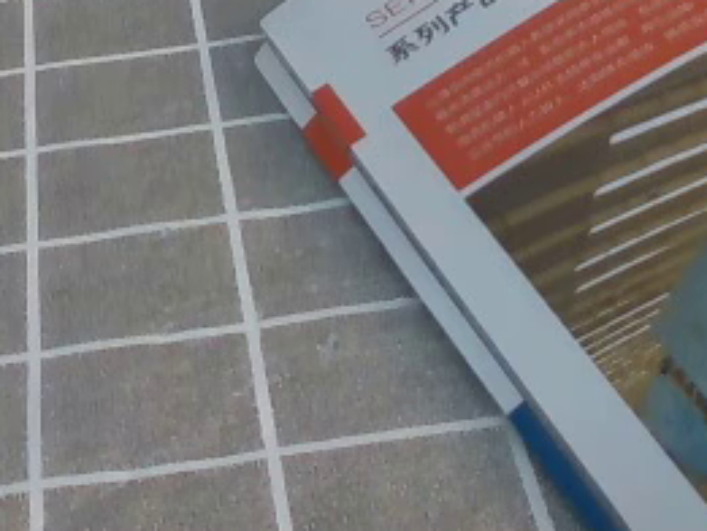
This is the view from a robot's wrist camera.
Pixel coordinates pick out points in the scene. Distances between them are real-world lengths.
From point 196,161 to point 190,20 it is 7 centimetres.
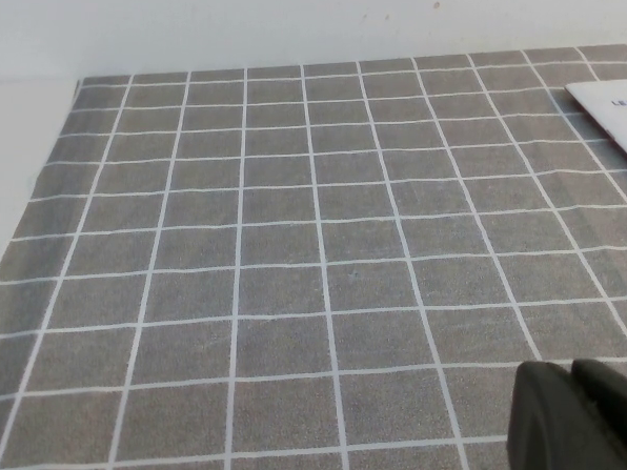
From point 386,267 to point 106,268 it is 16 centimetres.
